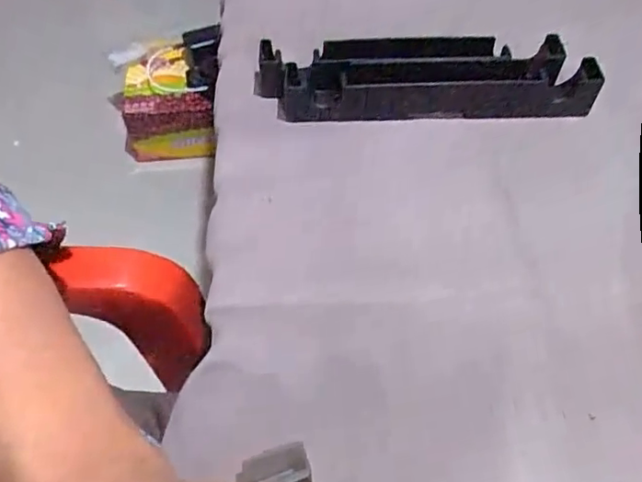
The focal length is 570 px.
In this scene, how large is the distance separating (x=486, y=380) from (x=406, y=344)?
1.60 inches

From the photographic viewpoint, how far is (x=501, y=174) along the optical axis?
1.136 ft

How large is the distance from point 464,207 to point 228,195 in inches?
5.59

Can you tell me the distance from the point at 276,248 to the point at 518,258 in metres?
0.13

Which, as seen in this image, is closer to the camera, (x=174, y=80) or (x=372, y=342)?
(x=372, y=342)

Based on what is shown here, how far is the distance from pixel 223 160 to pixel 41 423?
20.1cm

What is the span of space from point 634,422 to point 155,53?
3.401ft

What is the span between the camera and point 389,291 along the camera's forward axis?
30.1 centimetres

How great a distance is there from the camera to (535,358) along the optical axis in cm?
27.9

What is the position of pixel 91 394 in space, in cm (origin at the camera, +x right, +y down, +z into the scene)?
(-9.1, 6.0, 22.7)

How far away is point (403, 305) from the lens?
29.5cm

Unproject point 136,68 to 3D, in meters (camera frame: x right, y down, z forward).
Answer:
(-0.349, -0.326, 1.086)

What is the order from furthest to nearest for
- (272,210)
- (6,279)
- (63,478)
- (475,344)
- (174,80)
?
1. (174,80)
2. (272,210)
3. (475,344)
4. (6,279)
5. (63,478)

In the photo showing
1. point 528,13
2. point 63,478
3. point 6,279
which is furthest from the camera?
point 528,13

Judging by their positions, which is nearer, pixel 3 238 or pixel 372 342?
pixel 3 238

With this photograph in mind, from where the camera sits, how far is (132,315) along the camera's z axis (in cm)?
35.9

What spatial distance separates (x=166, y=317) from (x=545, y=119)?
27.8 cm

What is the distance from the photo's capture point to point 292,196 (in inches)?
13.41

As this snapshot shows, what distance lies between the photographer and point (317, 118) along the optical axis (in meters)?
0.38

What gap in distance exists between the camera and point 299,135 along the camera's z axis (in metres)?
0.38

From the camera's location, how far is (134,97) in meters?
1.02

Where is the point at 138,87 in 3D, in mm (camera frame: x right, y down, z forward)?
(-335, -281, 1052)

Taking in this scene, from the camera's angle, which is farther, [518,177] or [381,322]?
[518,177]
